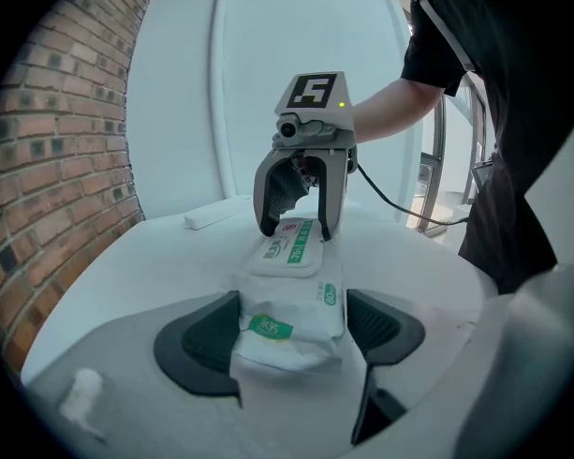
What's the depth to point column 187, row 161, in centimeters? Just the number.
41.1
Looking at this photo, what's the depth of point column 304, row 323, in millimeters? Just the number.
69
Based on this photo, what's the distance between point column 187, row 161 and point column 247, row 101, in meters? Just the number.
0.295
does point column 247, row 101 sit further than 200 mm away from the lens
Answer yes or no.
Yes.
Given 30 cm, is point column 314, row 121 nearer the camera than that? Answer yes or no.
Yes.
